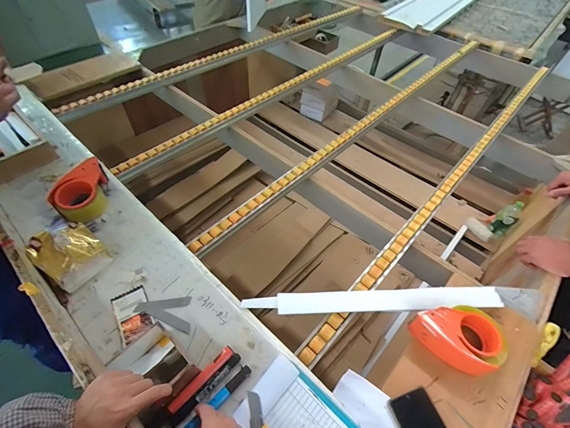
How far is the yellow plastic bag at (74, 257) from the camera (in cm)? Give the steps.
Endpoints: (41, 231), (83, 284)
True size ≈ 14.7 cm
Apparent size = √((83 - 41)² + (284 - 231)²) = 68 px
Focal length ≈ 290 px
Depth = focal length · true size / apparent size = 290 · 14.7 / 68 = 62.7 cm
